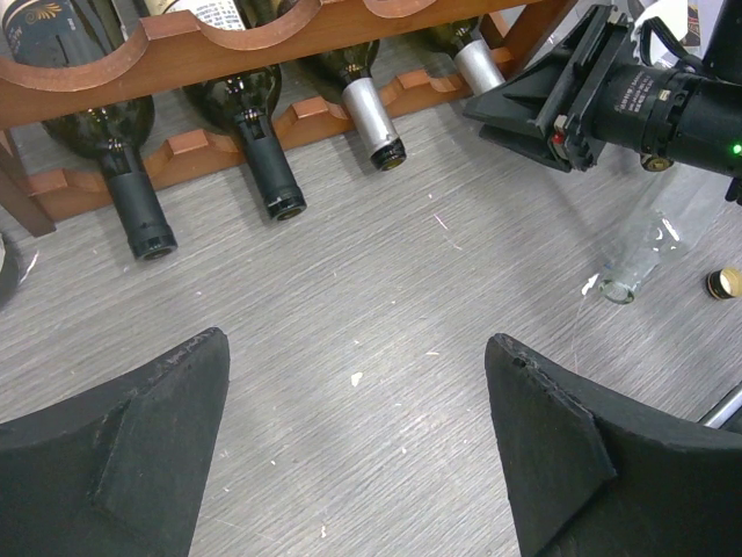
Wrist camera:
[request] If the scalloped rail near (198,151) were spun around to face directly toward the green wine bottle near (337,66), which side of the picture would it be facing, left or right?
[reply] right
[request] To approach the scalloped rail near (198,151), should a gripper at the image's centre head right or left in the picture?
[reply] left
[request] If this image loads line by line from the bottom up, which of the green wine bottle near (337,66) or the scalloped rail near (198,151) appears on screen first?
[reply] the scalloped rail
